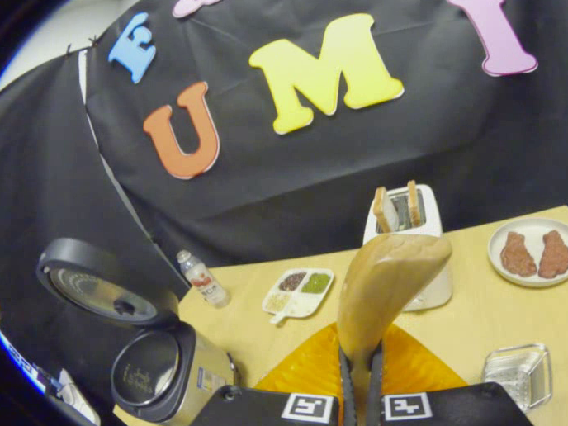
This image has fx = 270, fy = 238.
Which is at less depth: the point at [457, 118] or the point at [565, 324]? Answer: The point at [565, 324]
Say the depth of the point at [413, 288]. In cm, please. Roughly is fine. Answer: 8cm
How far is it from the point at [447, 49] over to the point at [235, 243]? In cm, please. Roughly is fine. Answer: 94cm
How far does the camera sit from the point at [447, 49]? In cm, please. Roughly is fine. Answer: 45cm
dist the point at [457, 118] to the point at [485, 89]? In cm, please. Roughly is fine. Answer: 12cm
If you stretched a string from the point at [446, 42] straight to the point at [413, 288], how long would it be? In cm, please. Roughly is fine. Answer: 72cm
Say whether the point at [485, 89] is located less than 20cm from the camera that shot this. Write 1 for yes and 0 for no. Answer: 0
